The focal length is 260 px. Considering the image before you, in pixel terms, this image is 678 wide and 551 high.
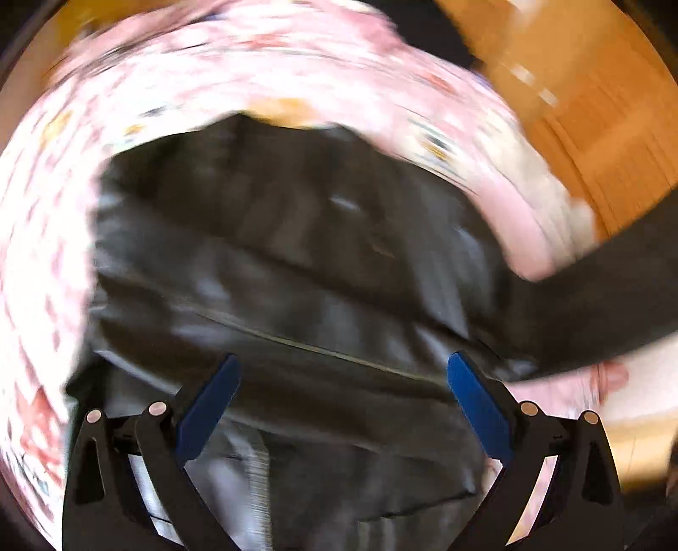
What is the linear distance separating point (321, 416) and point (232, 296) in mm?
148

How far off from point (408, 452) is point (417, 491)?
0.06m

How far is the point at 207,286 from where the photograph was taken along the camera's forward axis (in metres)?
0.24

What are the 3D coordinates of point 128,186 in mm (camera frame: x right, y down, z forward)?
(-250, -107, 213)

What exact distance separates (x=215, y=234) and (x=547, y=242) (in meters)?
0.64

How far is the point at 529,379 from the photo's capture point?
0.30 metres

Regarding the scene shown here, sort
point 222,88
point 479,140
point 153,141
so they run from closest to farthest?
point 153,141, point 222,88, point 479,140

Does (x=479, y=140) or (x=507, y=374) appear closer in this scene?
(x=507, y=374)

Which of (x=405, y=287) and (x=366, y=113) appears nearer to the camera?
(x=405, y=287)

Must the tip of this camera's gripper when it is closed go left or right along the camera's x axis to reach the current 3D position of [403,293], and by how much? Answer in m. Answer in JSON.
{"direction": "right", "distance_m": 0.070}

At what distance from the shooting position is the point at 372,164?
1.053ft

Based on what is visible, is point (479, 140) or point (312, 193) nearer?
point (312, 193)

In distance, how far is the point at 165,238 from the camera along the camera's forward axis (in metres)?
0.23

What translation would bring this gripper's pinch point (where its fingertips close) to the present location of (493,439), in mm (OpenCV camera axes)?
(49, 18, -70)

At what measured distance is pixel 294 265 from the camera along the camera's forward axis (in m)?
0.26

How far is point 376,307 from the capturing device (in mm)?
275

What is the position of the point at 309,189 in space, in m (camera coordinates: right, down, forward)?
(-0.038, -0.105, 0.293)

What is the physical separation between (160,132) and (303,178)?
0.829 ft

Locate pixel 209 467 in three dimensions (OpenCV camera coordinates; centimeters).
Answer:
(-12.4, 17.9, 17.2)

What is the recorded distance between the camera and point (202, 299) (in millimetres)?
231

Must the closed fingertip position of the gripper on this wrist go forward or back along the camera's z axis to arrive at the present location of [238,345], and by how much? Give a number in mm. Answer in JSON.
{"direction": "forward", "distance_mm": 98}

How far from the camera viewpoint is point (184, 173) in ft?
0.82

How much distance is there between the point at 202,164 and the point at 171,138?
72 millimetres

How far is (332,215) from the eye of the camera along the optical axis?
292 mm

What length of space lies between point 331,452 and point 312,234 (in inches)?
9.11

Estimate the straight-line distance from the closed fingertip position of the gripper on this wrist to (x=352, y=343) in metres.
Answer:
0.13

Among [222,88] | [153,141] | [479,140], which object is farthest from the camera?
[479,140]
